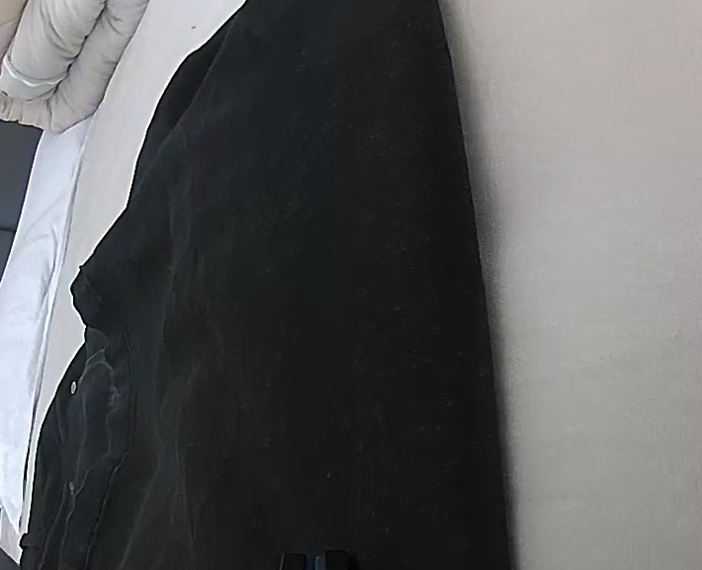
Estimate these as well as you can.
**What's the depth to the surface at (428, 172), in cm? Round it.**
12 centimetres

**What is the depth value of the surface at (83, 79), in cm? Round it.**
116 centimetres

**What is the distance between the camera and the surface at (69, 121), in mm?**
1300 millimetres

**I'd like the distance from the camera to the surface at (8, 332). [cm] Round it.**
116 centimetres

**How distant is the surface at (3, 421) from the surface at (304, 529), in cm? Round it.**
115 centimetres

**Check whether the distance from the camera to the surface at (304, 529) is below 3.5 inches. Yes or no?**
no

